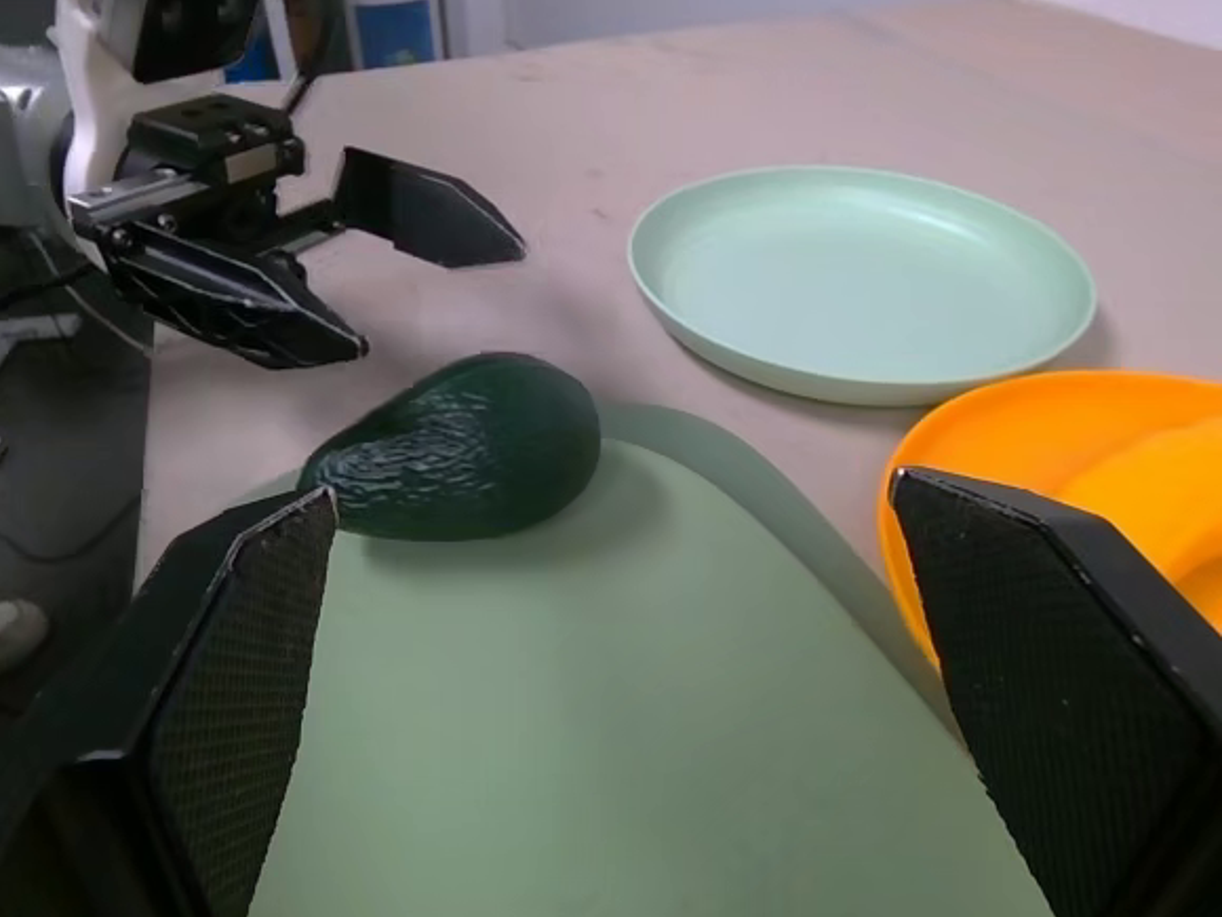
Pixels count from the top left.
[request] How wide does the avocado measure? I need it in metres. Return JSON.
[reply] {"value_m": 0.050}
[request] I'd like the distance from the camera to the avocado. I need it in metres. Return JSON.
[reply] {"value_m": 0.235}
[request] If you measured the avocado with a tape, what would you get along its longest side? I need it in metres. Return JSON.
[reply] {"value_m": 0.082}
